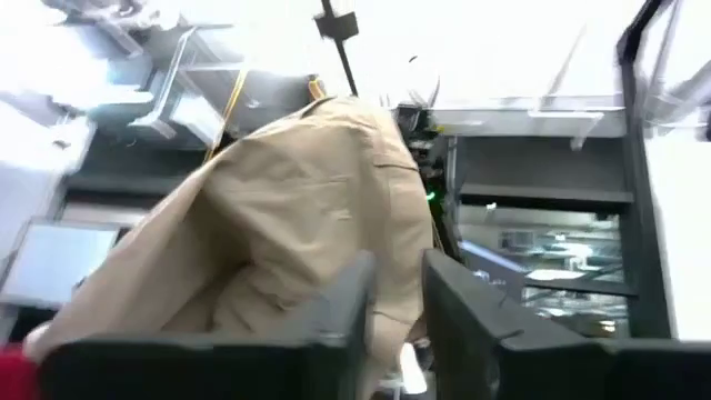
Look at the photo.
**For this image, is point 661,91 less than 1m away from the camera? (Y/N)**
N

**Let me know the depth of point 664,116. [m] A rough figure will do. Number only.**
2.6

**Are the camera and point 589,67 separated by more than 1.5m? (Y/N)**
Y

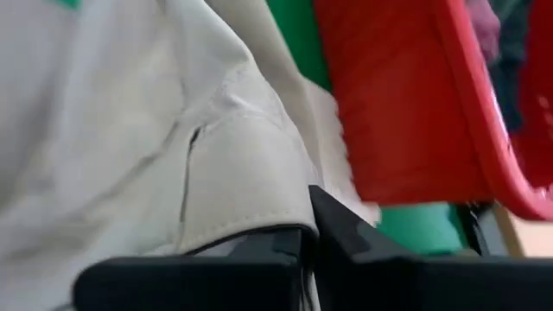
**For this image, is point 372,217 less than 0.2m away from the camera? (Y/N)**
N

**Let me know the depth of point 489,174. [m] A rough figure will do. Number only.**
0.2

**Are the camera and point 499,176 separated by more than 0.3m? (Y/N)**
N

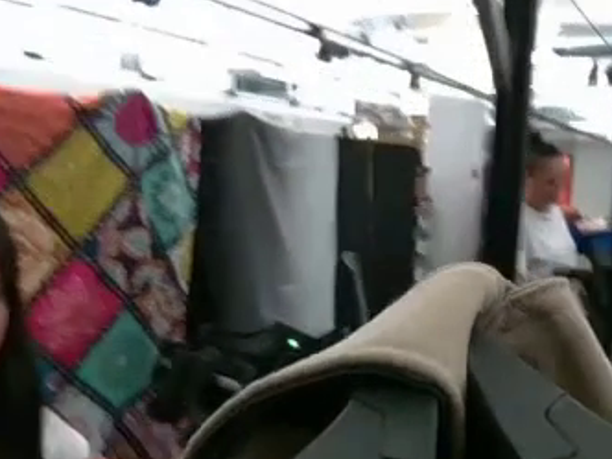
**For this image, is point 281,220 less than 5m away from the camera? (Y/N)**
Y

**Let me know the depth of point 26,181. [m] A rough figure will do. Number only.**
2.0

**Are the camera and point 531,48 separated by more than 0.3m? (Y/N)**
Y

